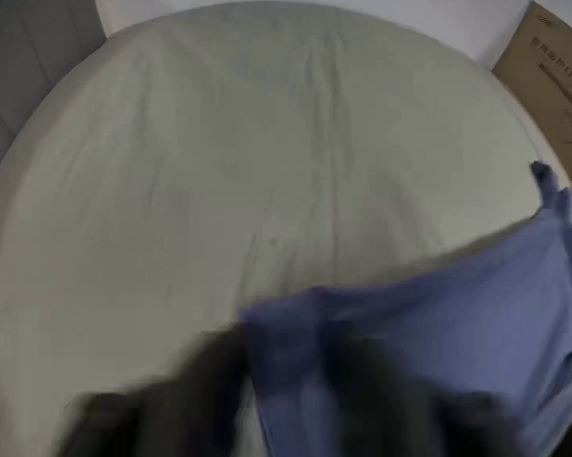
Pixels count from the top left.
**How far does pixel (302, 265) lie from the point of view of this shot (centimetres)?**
The depth is 12.0 cm.

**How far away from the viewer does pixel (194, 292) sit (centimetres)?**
Its depth is about 10.8 cm.

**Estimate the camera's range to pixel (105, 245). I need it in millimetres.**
112 mm, roughly.

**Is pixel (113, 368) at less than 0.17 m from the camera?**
Yes

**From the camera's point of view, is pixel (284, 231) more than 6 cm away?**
Yes

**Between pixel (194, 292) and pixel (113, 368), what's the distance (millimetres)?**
Estimated: 72 mm.

